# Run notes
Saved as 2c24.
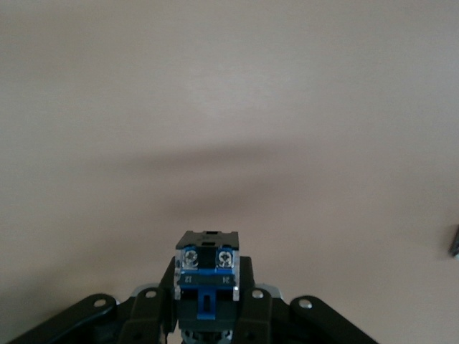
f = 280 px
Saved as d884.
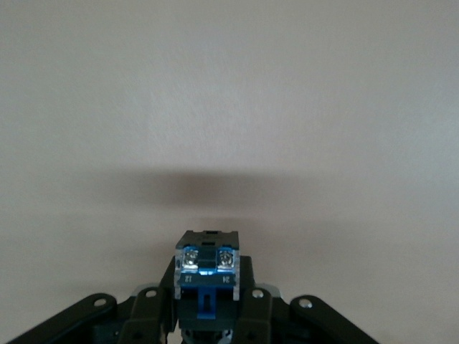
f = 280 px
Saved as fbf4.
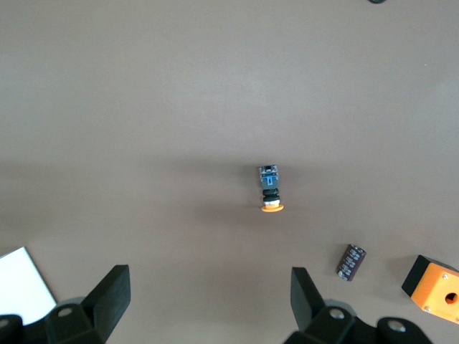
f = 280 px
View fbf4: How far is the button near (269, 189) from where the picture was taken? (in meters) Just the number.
0.482
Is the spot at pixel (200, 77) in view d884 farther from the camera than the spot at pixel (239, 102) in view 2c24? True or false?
False.
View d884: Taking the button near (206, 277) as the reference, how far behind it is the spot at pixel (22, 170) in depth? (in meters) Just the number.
0.099
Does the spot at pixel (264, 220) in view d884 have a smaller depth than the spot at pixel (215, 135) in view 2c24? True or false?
True.
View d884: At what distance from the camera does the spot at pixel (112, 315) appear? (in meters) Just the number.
0.109
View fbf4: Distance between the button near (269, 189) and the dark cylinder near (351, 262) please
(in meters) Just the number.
0.203
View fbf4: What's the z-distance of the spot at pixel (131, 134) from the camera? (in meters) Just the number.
0.504
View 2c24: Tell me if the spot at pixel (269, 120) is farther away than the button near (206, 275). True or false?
True.
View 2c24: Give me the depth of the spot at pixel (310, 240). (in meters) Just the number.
0.488
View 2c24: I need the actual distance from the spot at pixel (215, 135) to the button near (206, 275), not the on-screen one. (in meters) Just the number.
0.338
